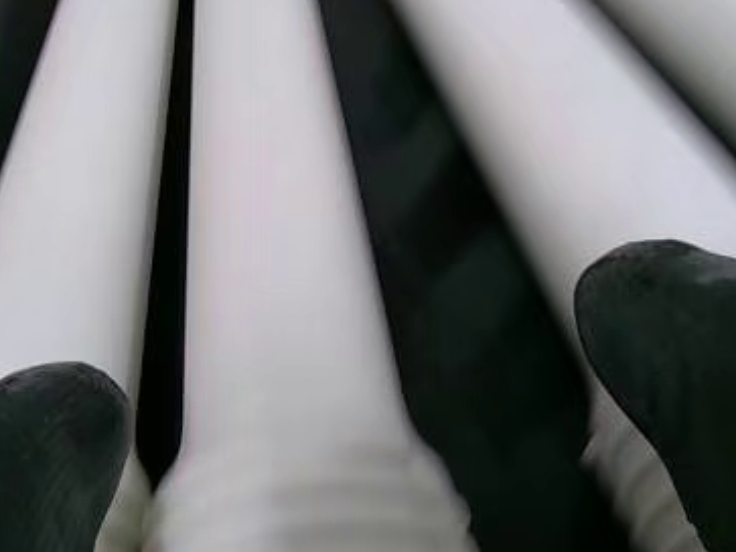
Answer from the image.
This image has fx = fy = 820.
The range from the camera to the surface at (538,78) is seventeen centimetres.
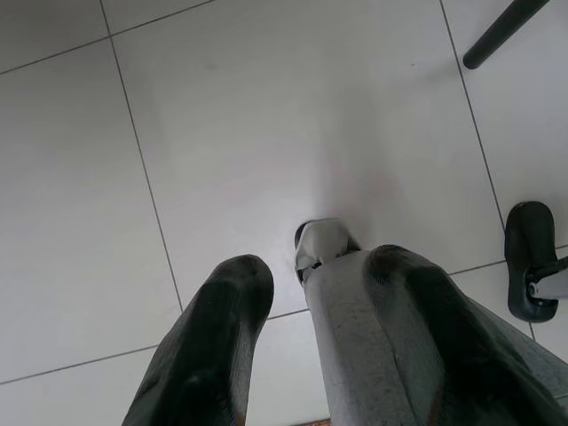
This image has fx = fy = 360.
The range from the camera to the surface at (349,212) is sixty-one centimetres.
